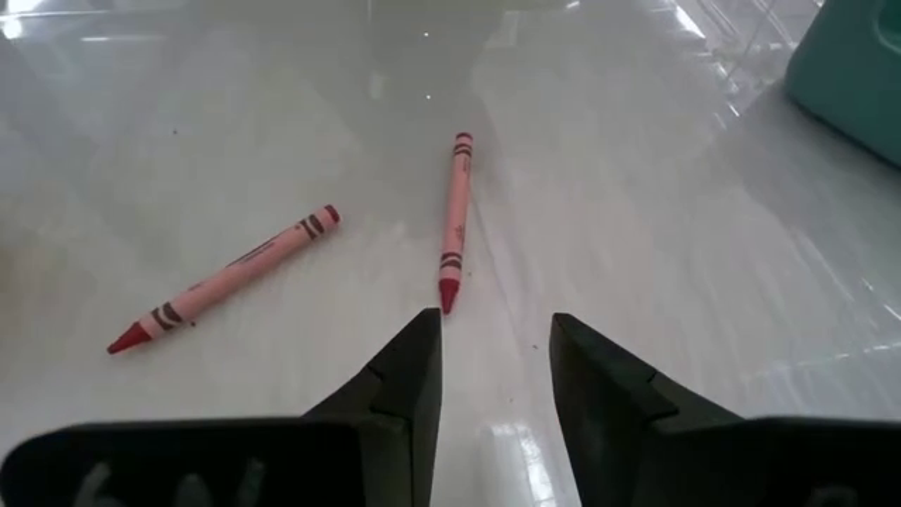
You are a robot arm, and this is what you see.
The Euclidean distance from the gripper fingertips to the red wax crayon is 9.2 cm.
